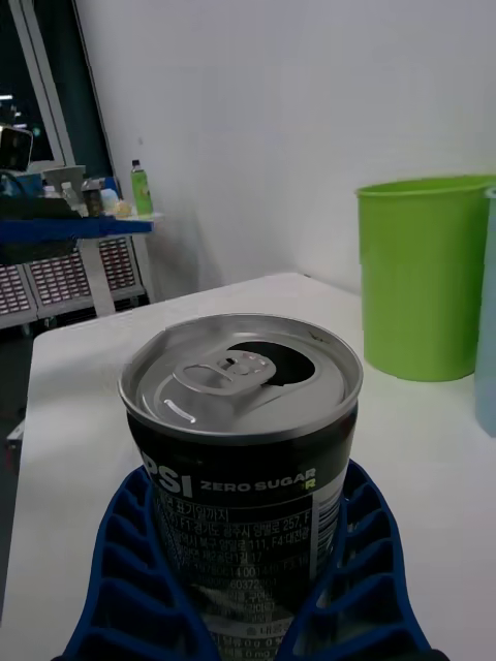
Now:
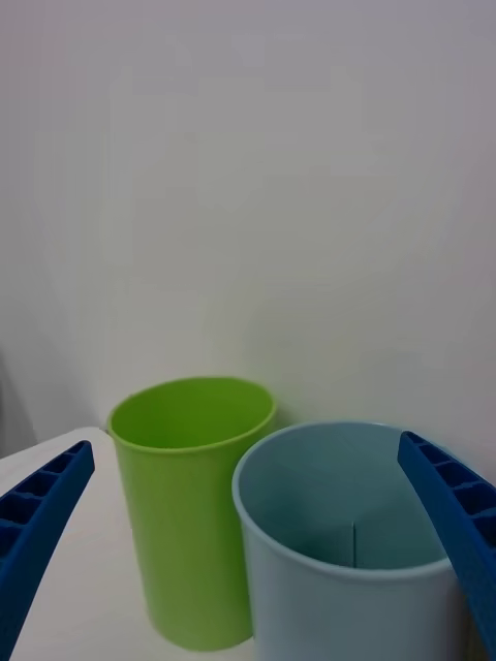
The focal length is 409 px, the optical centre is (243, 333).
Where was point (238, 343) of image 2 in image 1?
[465, 143]
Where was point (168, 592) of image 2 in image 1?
[395, 330]
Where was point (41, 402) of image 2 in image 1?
[237, 264]
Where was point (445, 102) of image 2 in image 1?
out of view
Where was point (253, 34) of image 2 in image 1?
out of view
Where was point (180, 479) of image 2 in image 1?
[425, 220]
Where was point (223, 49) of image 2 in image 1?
out of view
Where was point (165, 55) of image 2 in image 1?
out of view
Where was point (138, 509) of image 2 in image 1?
[379, 257]
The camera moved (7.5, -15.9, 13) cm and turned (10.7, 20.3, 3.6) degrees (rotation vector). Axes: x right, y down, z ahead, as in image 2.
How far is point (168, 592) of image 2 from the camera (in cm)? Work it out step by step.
Match in image 1: (395, 330)
Lens distortion: small
Corrected for the turn = (395, 330) rotated by (-10.7, -20.3, -3.6) degrees = (246, 401)
Disparity in y = 401 − 592 = -191 px
Pixels from centre = 401 − 333 = 68 px
Depth = (focal length × move down − pixels from centre × move ahead) ÷ disparity = (409 × (-15.9) − 68 × 13) ÷ (-191) = (-6503.1 − 884) ÷ (-191) = -7387.1 ÷ (-191) = 38.7 cm
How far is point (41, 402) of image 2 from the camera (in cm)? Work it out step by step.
Match in image 1: (237, 264)
Lens distortion: small
Corrected for the turn = (237, 264) rotated by (-10.7, -20.3, -3.6) degrees = (83, 345)
Disparity in y = 345 − 402 = -57 px
Pixels from centre = 345 − 333 = 12 px
Depth = (focal length × move down − pixels from centre × move ahead) ÷ disparity = (409 × (-15.9) − 12 × 13) ÷ (-57) = (-6503.1 − 156) ÷ (-57) = -6659.1 ÷ (-57) = 116.8 cm
